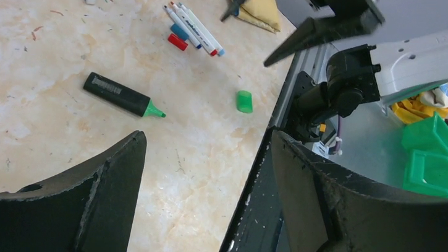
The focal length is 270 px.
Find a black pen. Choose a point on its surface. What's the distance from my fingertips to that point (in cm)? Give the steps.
Where the fingertips would meet: at (208, 138), depth: about 14.9 cm
Black pen: at (122, 95), depth: about 30.7 cm
Forward = object depth - fingertip depth = 30.7 - 14.9 = 15.8 cm
Right of the fingertips: about -9.9 cm
Down from the fingertips: about -2.8 cm
Total distance = sqrt(forward^2 + right^2 + down^2) = sqrt(15.8^2 + (-9.9)^2 + (-2.8)^2) = 18.9 cm
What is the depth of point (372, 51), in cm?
39.0
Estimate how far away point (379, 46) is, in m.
0.389
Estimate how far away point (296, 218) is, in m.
0.105
